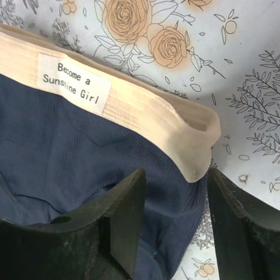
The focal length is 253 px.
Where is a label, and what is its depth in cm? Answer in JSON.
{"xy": [74, 81], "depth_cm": 19.9}
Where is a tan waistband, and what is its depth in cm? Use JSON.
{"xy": [121, 102], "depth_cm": 19.1}
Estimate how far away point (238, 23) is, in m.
0.157
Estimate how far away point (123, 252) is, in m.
0.086
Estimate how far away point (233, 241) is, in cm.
7.3
